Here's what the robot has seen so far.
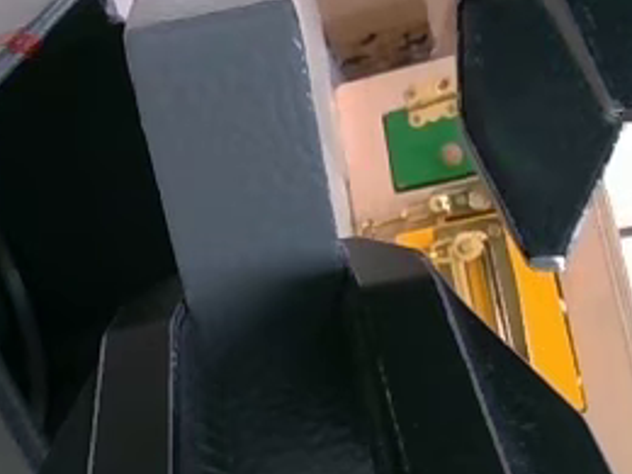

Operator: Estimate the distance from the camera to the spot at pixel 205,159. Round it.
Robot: Around 9 centimetres.
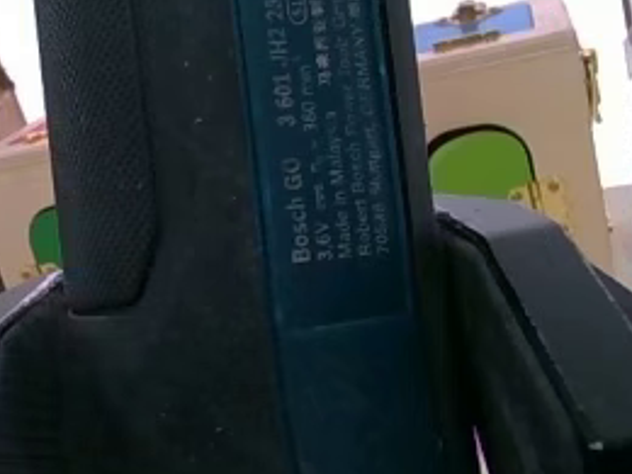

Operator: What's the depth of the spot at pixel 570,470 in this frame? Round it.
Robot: I'd say 7 centimetres.
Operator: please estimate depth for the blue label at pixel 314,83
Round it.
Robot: Somewhere near 8 centimetres.
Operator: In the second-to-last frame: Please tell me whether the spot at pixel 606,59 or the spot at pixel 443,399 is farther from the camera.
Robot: Looks like the spot at pixel 606,59.
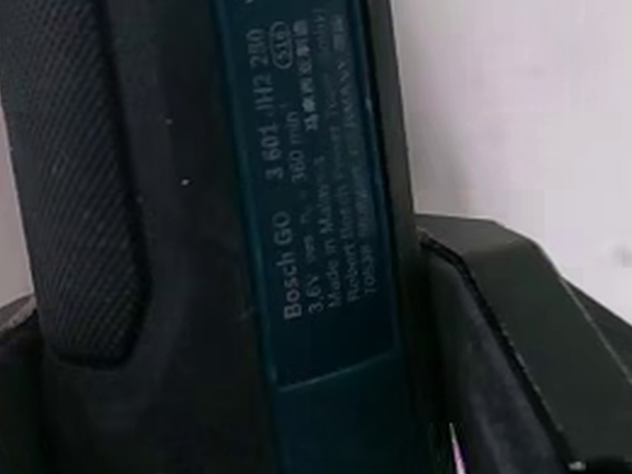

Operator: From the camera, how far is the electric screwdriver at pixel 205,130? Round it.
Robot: I'd estimate 7 centimetres.
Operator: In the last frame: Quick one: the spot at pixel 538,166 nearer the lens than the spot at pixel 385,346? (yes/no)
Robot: No.
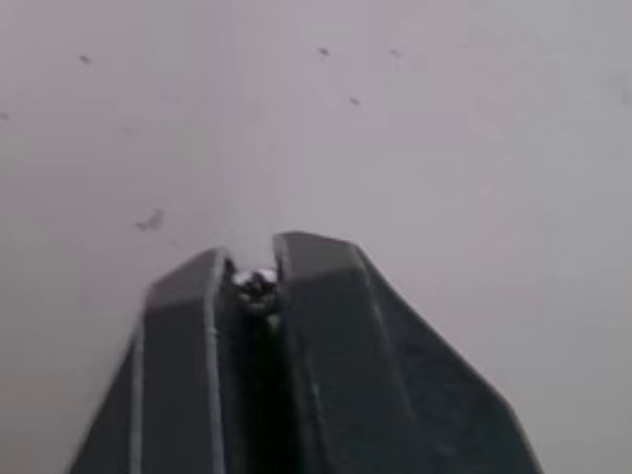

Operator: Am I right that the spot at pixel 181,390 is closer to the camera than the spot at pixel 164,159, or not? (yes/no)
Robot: Yes.
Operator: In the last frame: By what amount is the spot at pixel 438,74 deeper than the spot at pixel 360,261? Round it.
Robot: Close to 6 centimetres.
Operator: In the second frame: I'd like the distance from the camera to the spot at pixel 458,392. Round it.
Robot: Approximately 9 centimetres.
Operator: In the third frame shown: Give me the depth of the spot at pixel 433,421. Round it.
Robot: Somewhere near 9 centimetres.
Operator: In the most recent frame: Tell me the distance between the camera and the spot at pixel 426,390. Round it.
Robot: Maybe 7 centimetres.
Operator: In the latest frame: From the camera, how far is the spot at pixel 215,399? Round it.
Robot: Estimated at 7 centimetres.
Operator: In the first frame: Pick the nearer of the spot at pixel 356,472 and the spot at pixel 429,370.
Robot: That would be the spot at pixel 429,370.
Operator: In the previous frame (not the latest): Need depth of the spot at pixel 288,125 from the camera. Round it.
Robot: 7 centimetres, roughly.
